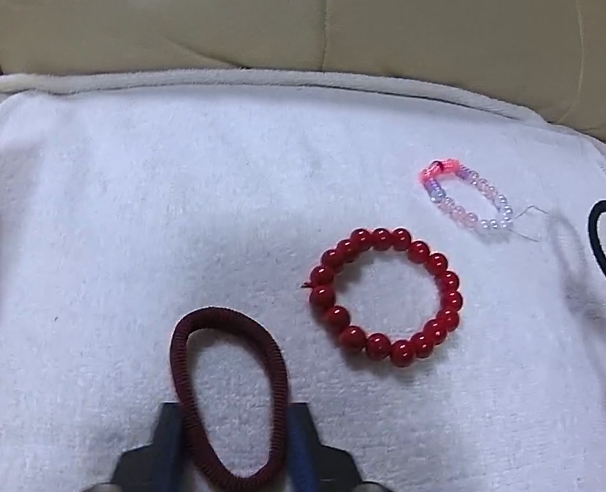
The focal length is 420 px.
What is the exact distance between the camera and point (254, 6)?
246 millimetres

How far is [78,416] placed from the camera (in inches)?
4.39

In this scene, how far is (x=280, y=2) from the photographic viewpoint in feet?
0.809

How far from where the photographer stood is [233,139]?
0.706 feet

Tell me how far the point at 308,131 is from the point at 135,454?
0.625 feet

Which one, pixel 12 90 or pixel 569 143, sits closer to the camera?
pixel 12 90

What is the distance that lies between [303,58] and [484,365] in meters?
0.219

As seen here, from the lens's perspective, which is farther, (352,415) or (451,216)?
(451,216)

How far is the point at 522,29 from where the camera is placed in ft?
0.973

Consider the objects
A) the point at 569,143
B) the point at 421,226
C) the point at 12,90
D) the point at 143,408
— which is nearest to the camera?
the point at 143,408

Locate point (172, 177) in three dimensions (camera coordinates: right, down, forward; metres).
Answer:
(-0.059, -0.033, 0.189)

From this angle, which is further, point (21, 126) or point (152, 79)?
point (152, 79)

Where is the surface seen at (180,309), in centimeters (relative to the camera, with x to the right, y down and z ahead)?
(-4.3, 2.2, 14.3)

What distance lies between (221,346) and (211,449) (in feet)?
0.118

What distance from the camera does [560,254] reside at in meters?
0.214

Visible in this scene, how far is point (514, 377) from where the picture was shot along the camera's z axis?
0.153 metres

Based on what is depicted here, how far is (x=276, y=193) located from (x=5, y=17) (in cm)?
25.7

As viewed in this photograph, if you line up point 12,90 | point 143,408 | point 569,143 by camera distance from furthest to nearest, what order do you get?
point 569,143, point 12,90, point 143,408

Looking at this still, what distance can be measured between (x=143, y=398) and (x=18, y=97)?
0.773ft

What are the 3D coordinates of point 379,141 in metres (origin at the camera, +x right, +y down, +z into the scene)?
(0.046, -0.061, 0.239)

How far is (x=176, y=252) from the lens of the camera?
160mm

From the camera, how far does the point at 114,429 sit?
0.366 ft

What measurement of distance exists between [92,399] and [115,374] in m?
0.012
